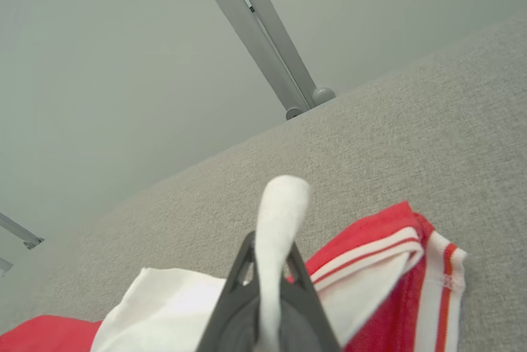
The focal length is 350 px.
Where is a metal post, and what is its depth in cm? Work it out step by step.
Location: (263, 39)
Opposite edges: (242, 41), (279, 19)
Apparent span = sqrt((279 - 242)^2 + (41 - 19)^2) = 43 px
Physical span: about 7.1 cm
Depth = focal length * physical span / apparent span = 350 * 7.1 / 43 = 57.8 cm
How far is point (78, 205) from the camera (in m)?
1.003
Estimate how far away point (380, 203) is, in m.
0.204
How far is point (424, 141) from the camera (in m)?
0.219
